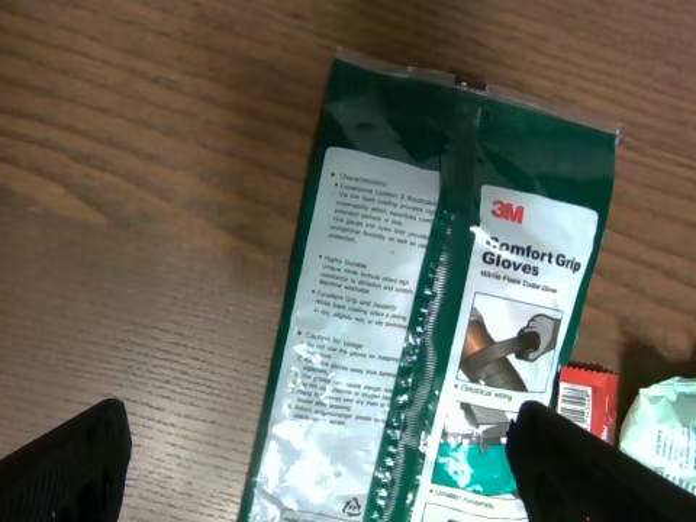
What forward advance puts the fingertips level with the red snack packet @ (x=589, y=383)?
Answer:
10.1 cm
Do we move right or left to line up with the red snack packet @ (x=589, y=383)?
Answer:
right
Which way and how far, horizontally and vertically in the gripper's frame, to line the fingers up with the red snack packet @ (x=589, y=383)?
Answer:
right by 12.8 cm; down by 7.7 cm
